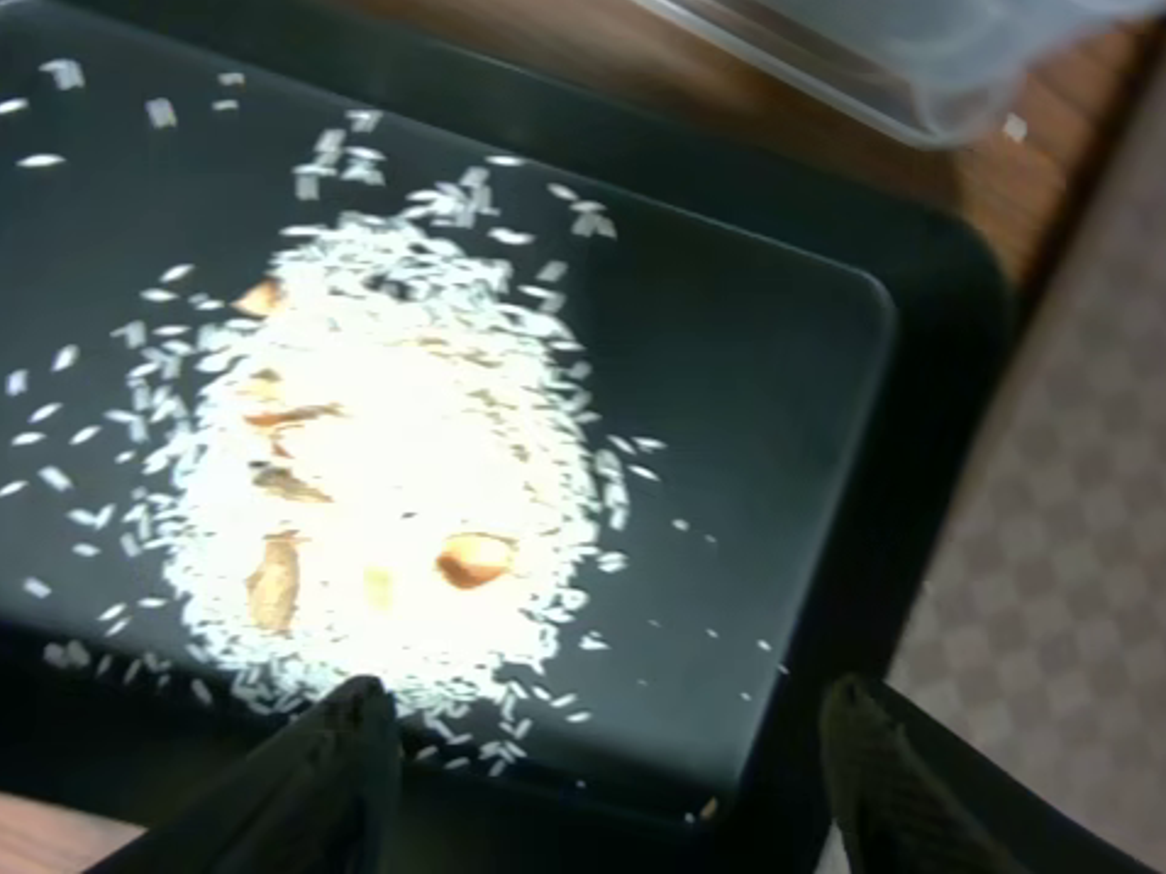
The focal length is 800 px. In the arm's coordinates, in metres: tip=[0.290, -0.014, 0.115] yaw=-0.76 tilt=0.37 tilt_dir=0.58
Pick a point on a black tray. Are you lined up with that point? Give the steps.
Black tray: at (140, 748)
Spot straight below the gripper: (560, 519)
Error right in the picture: about -0.108 m
Error up in the picture: about -0.057 m
Picture right, in the arm's axes = (cos(yaw), sin(yaw)) = (cos(-0.76), sin(-0.76)) = (0.725, -0.689)
Picture up, in the arm's axes = (-sin(yaw), cos(yaw)) = (0.689, 0.725)
Move = error right * picture right + error up * picture up = -0.108 * (0.725, -0.689) + (-0.057) * (0.689, 0.725) = (-0.118, 0.033) m
New position = tip + move = (0.290, -0.014) + (-0.118, 0.033) = (0.172, 0.019) m
Length of the move = sqrt((-0.118)^2 + 0.033^2) = 0.123 m
Lined up (within 0.02 m)? 0.123 >= 0.02, so no
